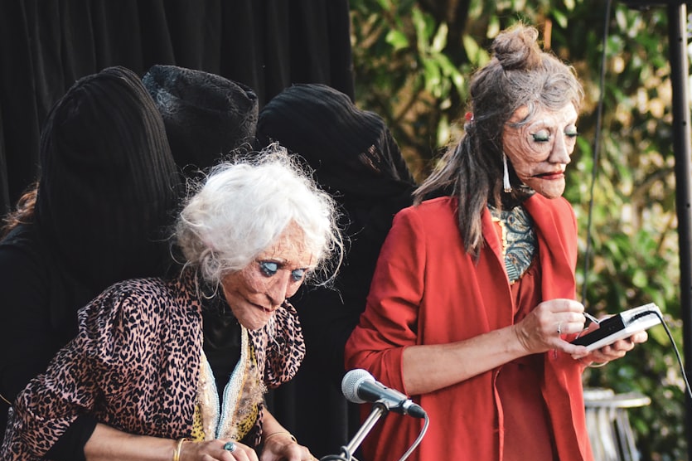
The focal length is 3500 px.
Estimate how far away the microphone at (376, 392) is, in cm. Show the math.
Edges: (341, 391), (424, 411)
True span across the view ≈ 16.0 cm
Span in the image = √((424 − 341)² + (411 − 391)²) = 85 px
Depth = focal length × true span ÷ span in the image = 3500 × 16.0 ÷ 85 = 658.8 cm
